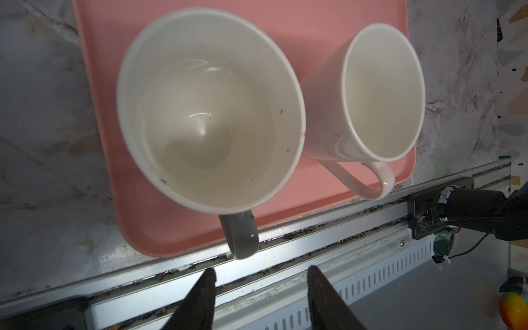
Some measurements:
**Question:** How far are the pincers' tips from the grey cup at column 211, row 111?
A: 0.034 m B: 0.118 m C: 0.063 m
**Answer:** B

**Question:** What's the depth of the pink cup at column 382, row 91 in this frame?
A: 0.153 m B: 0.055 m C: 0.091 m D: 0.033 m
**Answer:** A

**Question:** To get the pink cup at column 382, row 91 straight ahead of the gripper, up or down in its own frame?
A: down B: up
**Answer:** B

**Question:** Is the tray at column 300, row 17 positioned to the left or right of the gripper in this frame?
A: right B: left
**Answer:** A

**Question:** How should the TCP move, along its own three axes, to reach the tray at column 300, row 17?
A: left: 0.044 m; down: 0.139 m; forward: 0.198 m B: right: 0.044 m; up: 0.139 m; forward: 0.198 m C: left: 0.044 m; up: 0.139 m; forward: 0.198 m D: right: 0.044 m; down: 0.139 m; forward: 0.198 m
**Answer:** B

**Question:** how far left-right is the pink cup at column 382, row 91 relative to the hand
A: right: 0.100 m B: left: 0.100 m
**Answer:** A

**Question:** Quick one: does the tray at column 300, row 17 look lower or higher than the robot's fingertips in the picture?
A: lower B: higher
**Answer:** B

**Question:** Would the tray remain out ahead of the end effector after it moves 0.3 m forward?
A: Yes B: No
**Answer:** B

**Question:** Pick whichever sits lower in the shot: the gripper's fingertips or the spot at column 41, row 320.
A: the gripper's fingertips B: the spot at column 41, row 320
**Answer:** B

